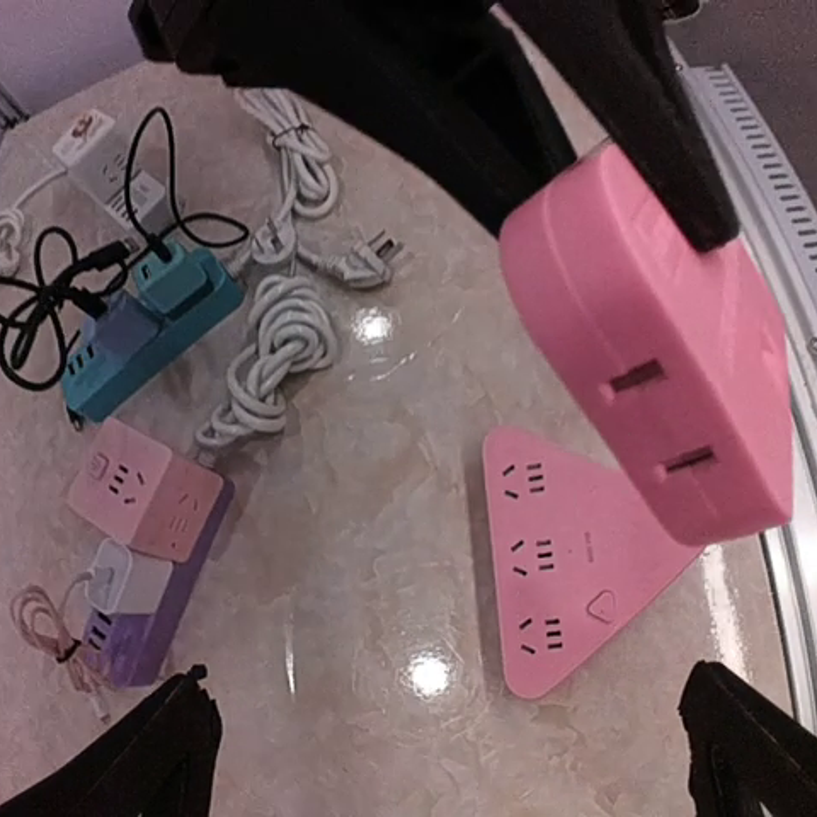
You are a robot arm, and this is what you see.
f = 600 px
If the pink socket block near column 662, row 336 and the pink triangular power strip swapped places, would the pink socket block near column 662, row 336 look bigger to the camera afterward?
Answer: No.
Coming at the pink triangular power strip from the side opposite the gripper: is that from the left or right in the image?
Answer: Right.
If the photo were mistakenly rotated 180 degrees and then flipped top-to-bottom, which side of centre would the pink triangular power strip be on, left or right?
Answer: Left.
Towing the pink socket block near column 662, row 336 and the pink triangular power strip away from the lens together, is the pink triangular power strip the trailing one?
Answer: No.
